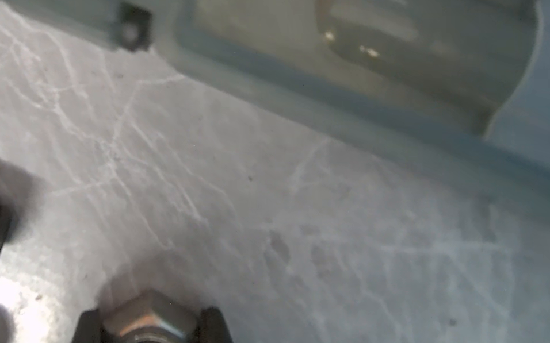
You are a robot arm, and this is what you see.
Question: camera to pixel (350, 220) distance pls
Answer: That's 111 mm.

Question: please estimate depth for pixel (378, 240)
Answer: That's 113 mm.

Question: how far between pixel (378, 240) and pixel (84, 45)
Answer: I'd say 87 mm.

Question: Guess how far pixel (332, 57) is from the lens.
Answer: 101 mm.

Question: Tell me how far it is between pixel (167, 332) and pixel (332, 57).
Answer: It's about 73 mm.

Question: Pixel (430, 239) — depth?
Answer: Close to 117 mm.

